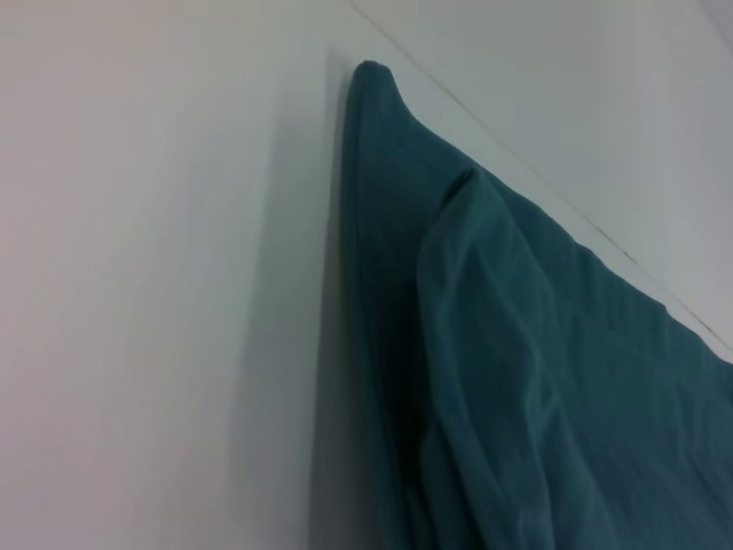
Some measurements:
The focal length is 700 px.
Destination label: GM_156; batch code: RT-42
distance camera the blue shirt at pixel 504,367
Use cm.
It's 25.3 centimetres away.
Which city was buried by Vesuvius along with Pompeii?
Herculaneum was also buried when Vesuvius erupted in AD 79.
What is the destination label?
The destination label is GM_156.
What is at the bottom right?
A piece of folded fabric
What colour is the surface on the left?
The surface on the left is a pale greyish white.
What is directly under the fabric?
A pale, smooth surface
